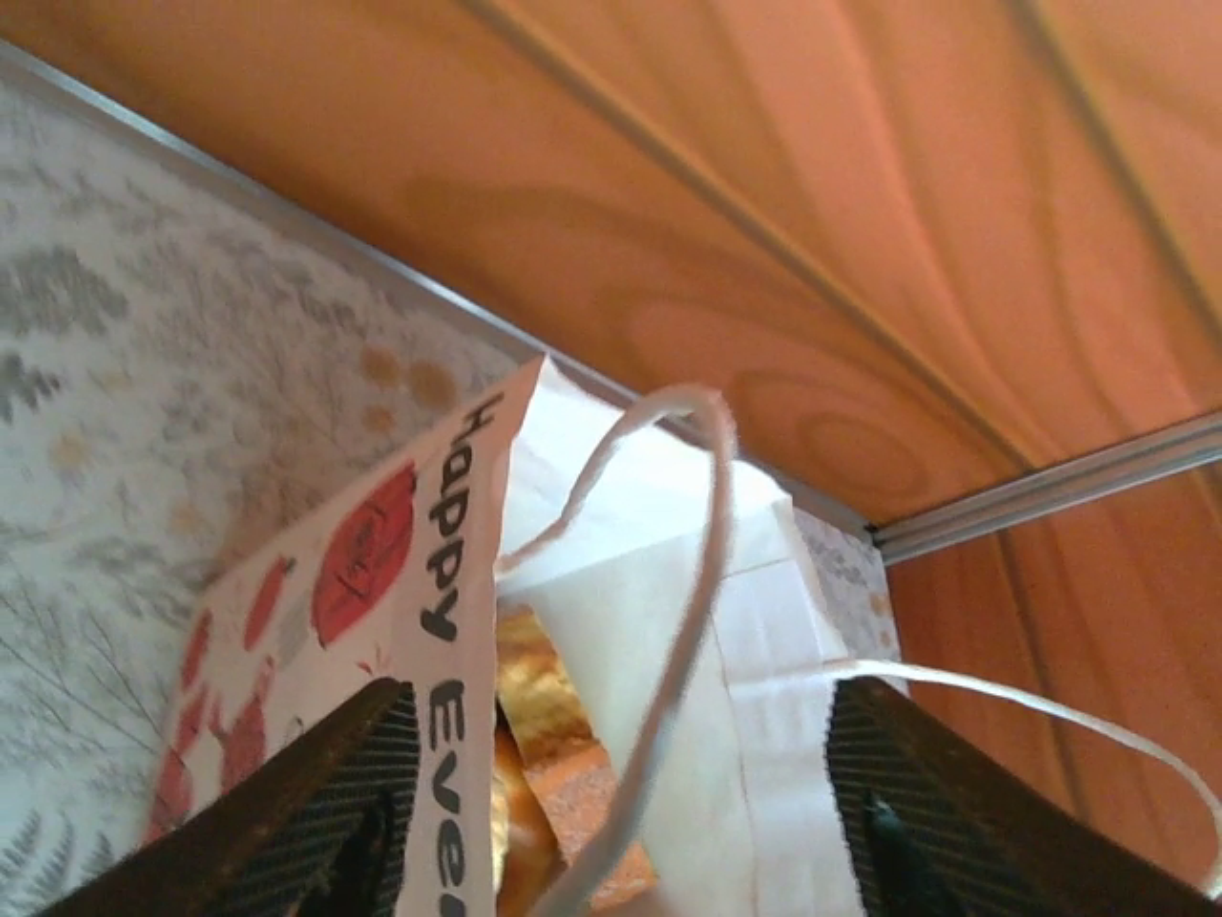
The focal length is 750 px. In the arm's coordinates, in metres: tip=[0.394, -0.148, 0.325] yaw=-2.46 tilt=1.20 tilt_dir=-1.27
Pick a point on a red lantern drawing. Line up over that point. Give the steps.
Red lantern drawing: pixel (367, 553)
Going straight down, the gripper lands at: (55, 866)
Offset right in the image ≈ 0.015 m
Offset up in the image ≈ 0.072 m
Image right, in the arm's axes = (cos(yaw), sin(yaw)) = (cos(-2.46), sin(-2.46)) = (-0.777, -0.630)
Image up, in the arm's axes = (-sin(yaw), cos(yaw)) = (0.630, -0.777)
Move = offset right · image right + offset up · image up = 0.015 · (-0.777, -0.630) + 0.072 · (0.630, -0.777) = (0.034, -0.065) m
Target = tip + move = (0.394, -0.148) + (0.034, -0.065) = (0.428, -0.213) m
Length of the move = √(0.034² + (-0.065)²) = 0.073 m
Lined up to begin with (within 0.02 m)? 0.073 ≥ 0.02, so no
